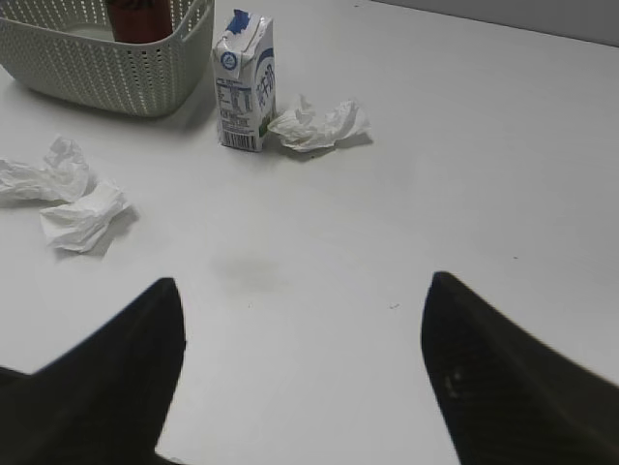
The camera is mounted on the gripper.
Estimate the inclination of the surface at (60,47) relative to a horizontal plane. 86°.
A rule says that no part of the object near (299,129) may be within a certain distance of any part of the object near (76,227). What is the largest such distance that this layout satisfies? 14 cm.
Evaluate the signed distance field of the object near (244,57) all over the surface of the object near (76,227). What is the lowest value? 10 cm.
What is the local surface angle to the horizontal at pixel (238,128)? 88°.
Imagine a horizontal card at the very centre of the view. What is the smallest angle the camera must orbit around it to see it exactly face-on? 36°.
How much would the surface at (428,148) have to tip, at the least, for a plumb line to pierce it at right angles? 0°.
